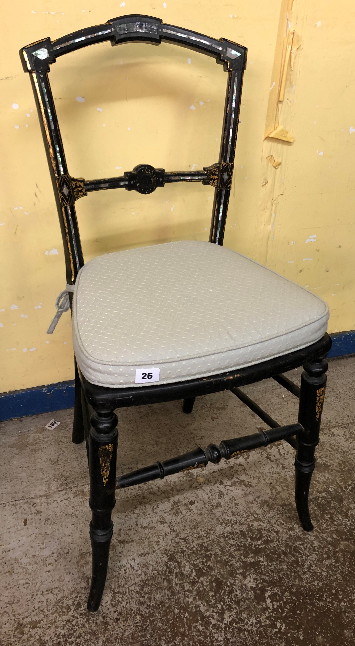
From the lens, the white upholstered seat cushion is about 92.6 cm away.
Of the chair backrest frame and the turned front leg seen at x=101, y=497, the one in front from the camera's view is the turned front leg.
Relative to the camera, the chair seen at x=178, y=305 sits at a depth of 94.7 cm.
Of the spot at pixel x=4, y=491 and the spot at pixel x=239, y=341, the camera is farther from the spot at pixel x=4, y=491.
Between the curved top rail and the spot at pixel x=271, y=462, the one lying at greater depth is the spot at pixel x=271, y=462.
